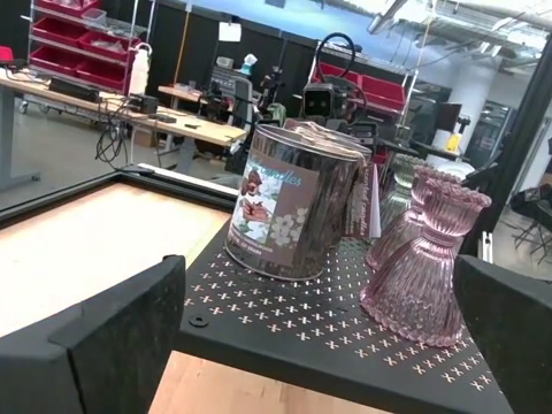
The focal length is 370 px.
(1) How far is the surface at (446, 20) from the surface at (492, 173)?
Solution: 4.51 meters.
(2) Find the distance between the surface at (492, 173) and the camera.
Solution: 0.70 meters.
(3) What's the distance to the surface at (446, 20) from the camera position?
Solution: 4.32 meters.
(4) If you measured from the camera, would the surface at (365, 396) or the surface at (477, 53) be closer?
Solution: The surface at (365, 396).
(5) Does the surface at (170, 39) appear closer to the camera than the surface at (99, 29) in this picture? Answer yes or no.
Solution: No.
